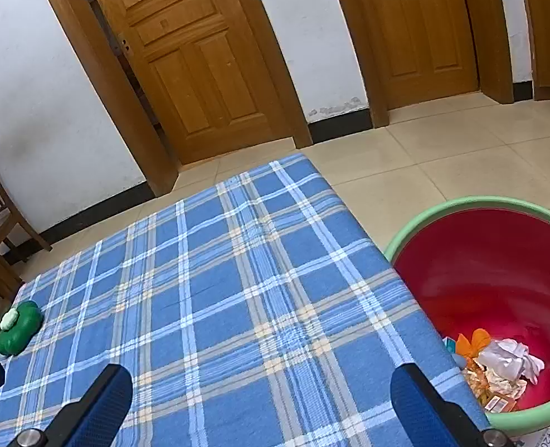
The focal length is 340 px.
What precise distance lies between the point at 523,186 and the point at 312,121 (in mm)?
1120

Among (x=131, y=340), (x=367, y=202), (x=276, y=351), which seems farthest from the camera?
(x=367, y=202)

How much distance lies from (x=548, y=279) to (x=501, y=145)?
137.5 cm

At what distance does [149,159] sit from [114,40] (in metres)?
0.860

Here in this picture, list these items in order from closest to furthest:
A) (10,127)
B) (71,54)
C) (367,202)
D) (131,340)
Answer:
(131,340) < (367,202) < (71,54) < (10,127)

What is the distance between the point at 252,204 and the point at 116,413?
0.355m

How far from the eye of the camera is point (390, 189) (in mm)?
1335

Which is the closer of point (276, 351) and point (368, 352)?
point (368, 352)

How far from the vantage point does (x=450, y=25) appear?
1.671m

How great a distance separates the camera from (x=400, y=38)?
172.6cm

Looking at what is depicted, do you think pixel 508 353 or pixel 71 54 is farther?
pixel 71 54

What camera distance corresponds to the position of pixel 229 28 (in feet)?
5.510

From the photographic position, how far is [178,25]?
1.690 meters

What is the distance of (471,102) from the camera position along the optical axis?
179.3cm

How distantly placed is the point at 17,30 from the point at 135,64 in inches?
31.99

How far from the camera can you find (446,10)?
63.70 inches

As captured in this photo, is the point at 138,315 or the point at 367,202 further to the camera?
the point at 367,202

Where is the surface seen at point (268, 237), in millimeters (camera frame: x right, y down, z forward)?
(-7, 15, 363)

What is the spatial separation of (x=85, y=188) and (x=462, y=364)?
221.1 cm

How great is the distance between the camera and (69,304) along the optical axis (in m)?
0.403

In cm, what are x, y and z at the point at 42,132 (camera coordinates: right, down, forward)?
(-139.9, -61.5, 169.9)

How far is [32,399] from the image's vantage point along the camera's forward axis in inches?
10.96

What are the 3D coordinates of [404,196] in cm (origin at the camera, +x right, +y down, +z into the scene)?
(50.5, -11.6, 127.1)
